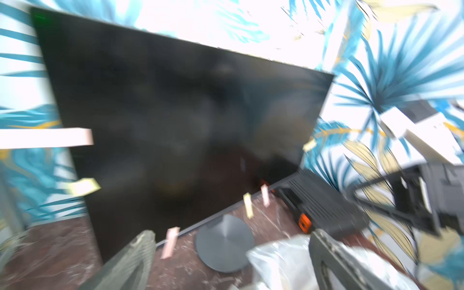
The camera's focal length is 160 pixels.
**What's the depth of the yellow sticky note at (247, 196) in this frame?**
46.9 centimeters

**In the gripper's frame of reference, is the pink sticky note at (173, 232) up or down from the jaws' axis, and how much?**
down by 22.2 centimeters

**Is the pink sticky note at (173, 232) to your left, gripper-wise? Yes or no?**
yes

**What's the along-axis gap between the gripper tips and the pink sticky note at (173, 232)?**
16.6 centimeters

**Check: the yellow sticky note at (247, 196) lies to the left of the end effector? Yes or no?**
no

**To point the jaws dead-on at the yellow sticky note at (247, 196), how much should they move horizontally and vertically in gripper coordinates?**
right by 4.6 centimeters, then down by 25.0 centimeters

